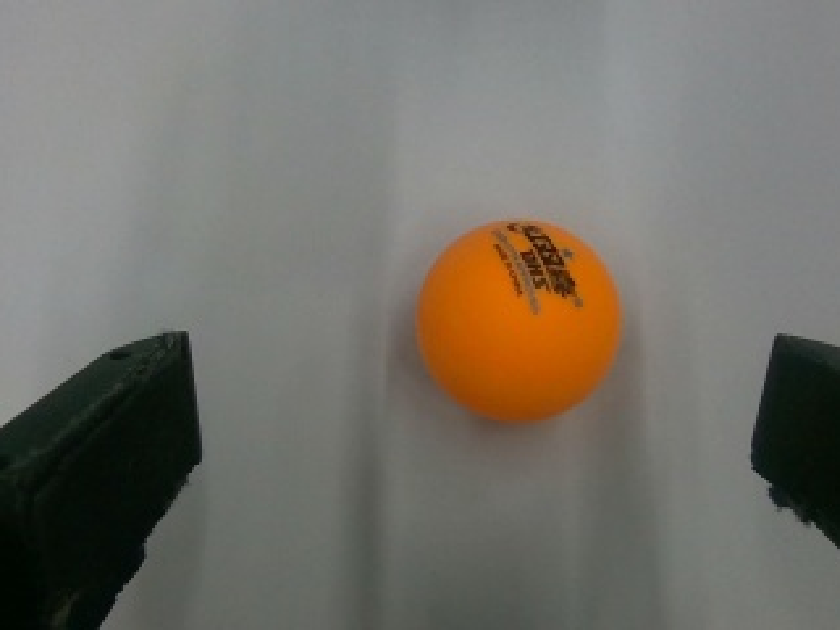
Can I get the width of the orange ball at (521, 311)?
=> About 3.7 centimetres
